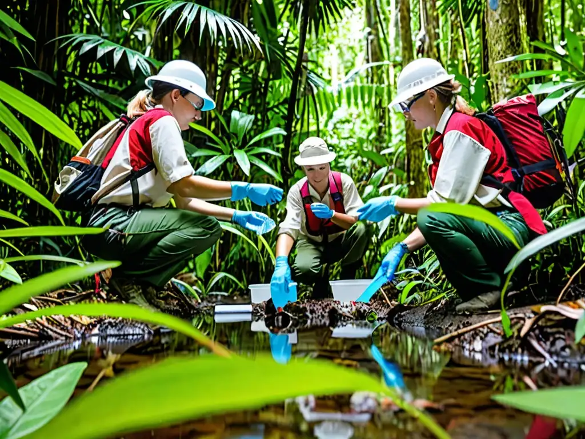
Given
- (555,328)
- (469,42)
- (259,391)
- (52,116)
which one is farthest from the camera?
(469,42)

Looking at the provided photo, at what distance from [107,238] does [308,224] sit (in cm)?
100

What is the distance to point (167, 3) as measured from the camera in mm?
2869

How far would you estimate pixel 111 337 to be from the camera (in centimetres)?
149

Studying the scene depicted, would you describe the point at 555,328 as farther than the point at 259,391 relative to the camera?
Yes

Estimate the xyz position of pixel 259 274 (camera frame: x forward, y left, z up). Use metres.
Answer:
(3.12, 0.20, -0.32)

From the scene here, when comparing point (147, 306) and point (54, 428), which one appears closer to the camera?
point (54, 428)

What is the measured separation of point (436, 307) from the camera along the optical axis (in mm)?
1737

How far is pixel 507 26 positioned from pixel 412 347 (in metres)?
1.52

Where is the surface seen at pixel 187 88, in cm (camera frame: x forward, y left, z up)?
(194, 39, 48)

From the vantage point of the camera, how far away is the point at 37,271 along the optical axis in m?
2.55

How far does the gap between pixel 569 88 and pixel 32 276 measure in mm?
2267

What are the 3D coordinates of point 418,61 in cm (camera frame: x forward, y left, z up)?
(176, -42, 53)

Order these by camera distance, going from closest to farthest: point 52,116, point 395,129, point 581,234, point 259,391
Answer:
point 259,391 < point 52,116 < point 581,234 < point 395,129

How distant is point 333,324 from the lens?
166 cm

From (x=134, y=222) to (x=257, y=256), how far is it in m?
1.26

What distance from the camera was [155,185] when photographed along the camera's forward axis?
192 cm

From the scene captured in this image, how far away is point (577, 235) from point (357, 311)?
2.46ft

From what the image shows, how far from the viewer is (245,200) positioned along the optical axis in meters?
2.96

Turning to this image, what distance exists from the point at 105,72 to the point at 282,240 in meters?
1.47

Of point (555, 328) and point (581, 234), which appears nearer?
point (555, 328)

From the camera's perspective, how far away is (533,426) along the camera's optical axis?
1.91 feet

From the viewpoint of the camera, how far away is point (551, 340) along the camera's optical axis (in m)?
1.00
